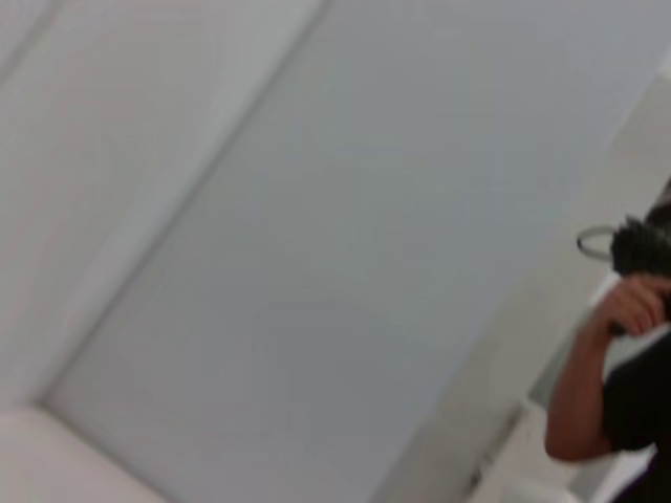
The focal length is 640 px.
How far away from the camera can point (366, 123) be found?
31.04 inches

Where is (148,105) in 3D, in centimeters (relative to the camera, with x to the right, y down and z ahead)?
(-16.9, -14.1, 60.4)

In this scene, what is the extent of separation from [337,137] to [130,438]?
0.435 meters

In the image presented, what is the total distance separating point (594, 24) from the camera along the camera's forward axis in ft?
2.558

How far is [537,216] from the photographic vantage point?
2.504 ft

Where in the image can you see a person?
(637, 402)

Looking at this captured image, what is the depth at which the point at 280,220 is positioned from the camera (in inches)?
30.64

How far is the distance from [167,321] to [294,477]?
0.775ft

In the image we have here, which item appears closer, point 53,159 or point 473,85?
point 53,159

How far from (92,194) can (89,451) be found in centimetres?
31.9

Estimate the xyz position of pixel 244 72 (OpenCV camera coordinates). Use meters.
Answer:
(-0.100, -0.219, 0.770)

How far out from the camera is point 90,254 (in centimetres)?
67.9

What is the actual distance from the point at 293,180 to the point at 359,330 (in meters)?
0.200

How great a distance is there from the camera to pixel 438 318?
755 millimetres

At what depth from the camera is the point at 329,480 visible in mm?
738

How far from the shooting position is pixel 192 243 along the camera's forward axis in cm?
77.9

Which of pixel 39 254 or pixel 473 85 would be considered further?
pixel 473 85
